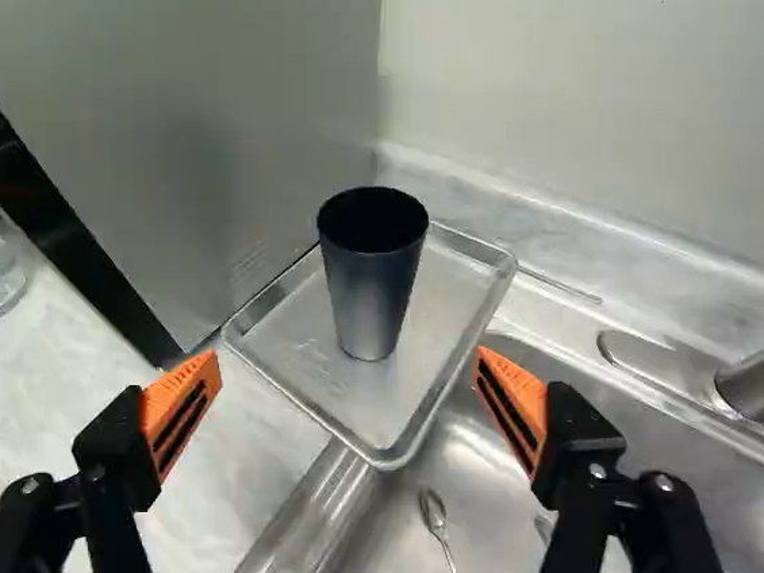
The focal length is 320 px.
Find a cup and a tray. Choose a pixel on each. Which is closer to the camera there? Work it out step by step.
Cup: at (372, 284), depth ≈ 24.8 cm
Tray: at (426, 316), depth ≈ 38.9 cm
Comparison: 24.8 < 38.9
Answer: cup
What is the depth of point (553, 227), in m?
0.397
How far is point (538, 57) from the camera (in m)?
0.329
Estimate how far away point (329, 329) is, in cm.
38.0
